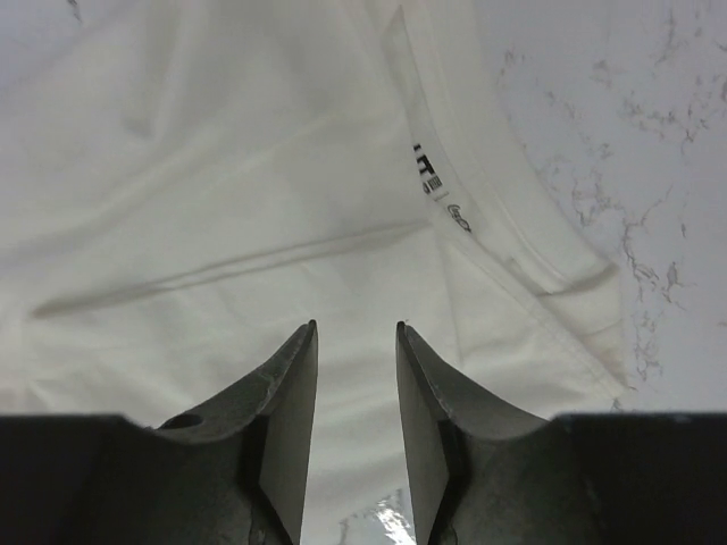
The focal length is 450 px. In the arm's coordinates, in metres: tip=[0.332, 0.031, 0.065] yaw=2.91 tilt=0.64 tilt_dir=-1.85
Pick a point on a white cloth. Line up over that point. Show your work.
White cloth: at (210, 190)
Where the gripper would land: (352, 291)
Error right in the picture ≈ -0.061 m
Error up in the picture ≈ 0.046 m
Picture right, in the arm's axes = (cos(yaw), sin(yaw)) = (cos(2.91), sin(2.91)) = (-0.973, 0.230)
Picture up, in the arm's axes = (-sin(yaw), cos(yaw)) = (-0.230, -0.973)
Move = error right × picture right + error up × picture up = -0.061 × (-0.973, 0.230) + 0.046 × (-0.230, -0.973) = (0.049, -0.059) m
Goal = tip + move = (0.332, 0.031) + (0.049, -0.059) = (0.381, -0.028) m
Distance to move = √(0.049² + (-0.059)²) = 0.077 m
Lined up before the move (within 0.02 m)? 0.077 ≥ 0.02, so no
